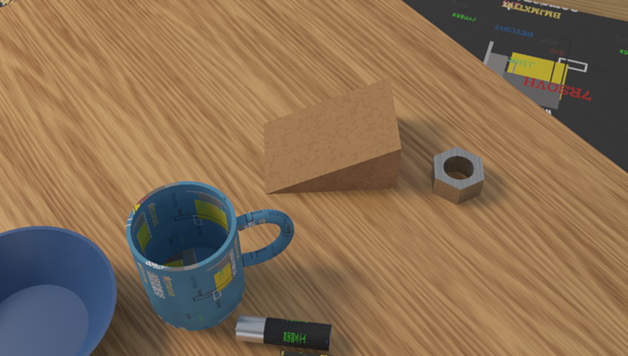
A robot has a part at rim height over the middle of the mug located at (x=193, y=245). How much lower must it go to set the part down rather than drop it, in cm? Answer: Roughly 8 cm
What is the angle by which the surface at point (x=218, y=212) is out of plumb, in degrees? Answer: Roughly 0°
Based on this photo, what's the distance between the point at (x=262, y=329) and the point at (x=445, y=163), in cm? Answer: Roughly 20 cm
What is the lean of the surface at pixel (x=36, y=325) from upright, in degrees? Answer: Roughly 90°
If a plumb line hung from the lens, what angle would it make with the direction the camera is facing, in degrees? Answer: Roughly 39°
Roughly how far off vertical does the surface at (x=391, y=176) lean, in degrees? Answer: Roughly 0°
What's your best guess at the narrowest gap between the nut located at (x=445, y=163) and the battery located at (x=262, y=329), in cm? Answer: Roughly 15 cm
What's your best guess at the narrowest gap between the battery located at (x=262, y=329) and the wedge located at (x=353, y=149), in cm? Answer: Roughly 12 cm
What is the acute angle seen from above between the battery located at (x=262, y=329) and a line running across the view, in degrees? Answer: Roughly 8°
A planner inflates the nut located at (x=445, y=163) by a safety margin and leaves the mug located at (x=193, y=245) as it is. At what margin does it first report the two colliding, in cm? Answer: Roughly 13 cm
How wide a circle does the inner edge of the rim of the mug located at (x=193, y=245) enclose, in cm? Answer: Roughly 7 cm
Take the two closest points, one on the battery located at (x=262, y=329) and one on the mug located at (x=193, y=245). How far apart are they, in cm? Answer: Roughly 1 cm
